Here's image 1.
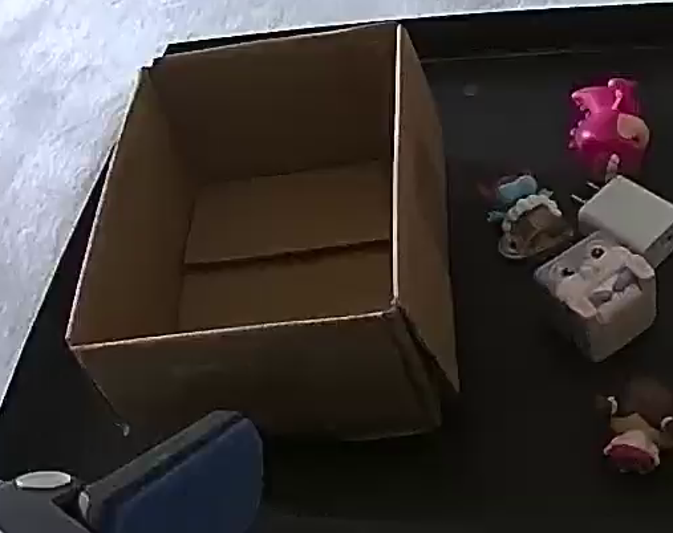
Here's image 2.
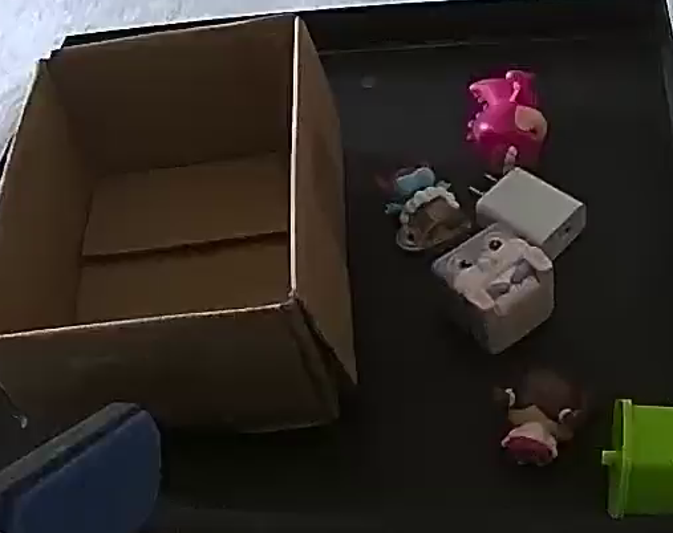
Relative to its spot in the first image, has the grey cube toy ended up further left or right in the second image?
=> Left.
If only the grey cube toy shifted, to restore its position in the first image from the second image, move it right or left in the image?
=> Right.
